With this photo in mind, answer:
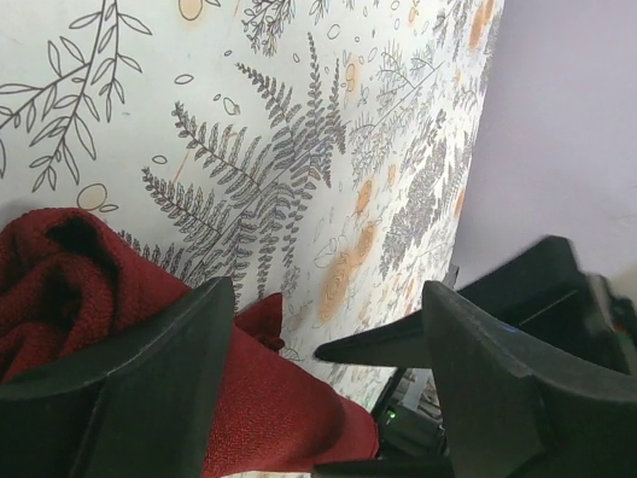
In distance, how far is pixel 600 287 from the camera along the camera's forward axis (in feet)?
0.595

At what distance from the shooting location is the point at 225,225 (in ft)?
0.542

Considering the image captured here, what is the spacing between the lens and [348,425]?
0.252m

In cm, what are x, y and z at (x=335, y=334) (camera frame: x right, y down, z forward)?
(1.2, 6.3, 31.1)

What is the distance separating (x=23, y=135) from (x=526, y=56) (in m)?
0.560

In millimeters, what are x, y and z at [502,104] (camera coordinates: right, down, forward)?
(224, -164, 567)

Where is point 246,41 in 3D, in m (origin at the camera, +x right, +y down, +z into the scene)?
(-0.022, -0.061, 0.146)

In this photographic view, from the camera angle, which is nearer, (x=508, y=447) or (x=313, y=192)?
(x=508, y=447)

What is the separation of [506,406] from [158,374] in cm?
6.2

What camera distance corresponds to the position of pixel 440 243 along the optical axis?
22.01 inches

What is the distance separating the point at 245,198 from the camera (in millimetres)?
172

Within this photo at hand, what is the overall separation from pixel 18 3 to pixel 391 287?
354 mm

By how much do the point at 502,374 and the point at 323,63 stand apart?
15.0 cm

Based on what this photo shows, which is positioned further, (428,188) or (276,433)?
(428,188)

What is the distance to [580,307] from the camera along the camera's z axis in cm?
17.7

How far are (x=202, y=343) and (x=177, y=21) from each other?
8.2 centimetres

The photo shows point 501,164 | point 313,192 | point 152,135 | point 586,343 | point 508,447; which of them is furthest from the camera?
point 501,164

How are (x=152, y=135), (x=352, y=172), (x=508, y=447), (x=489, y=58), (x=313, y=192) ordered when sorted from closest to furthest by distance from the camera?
(x=508, y=447)
(x=152, y=135)
(x=313, y=192)
(x=352, y=172)
(x=489, y=58)

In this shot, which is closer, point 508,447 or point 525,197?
point 508,447

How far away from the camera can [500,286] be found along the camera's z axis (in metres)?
0.193

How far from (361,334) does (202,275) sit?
3.47 inches

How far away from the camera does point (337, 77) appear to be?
206mm

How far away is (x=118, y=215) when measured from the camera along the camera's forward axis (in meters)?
0.123
